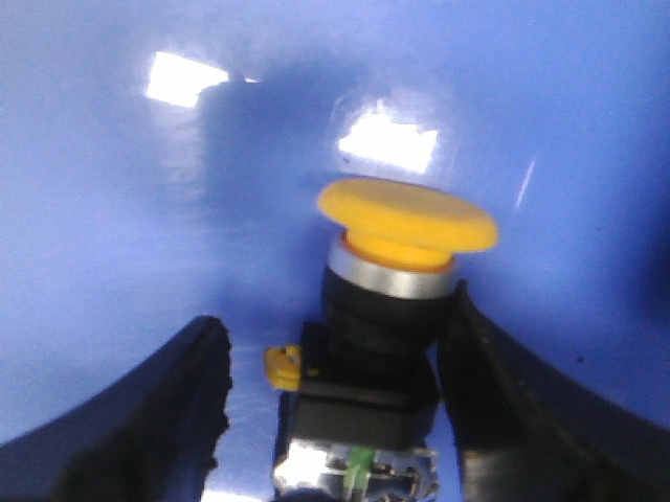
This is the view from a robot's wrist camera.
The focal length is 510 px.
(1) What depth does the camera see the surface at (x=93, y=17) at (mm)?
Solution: 111
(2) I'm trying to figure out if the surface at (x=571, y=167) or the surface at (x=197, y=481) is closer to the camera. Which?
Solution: surface at (x=197, y=481)
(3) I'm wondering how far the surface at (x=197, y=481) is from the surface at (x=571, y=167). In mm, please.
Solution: 103
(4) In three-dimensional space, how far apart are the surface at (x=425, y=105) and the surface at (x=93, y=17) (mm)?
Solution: 74
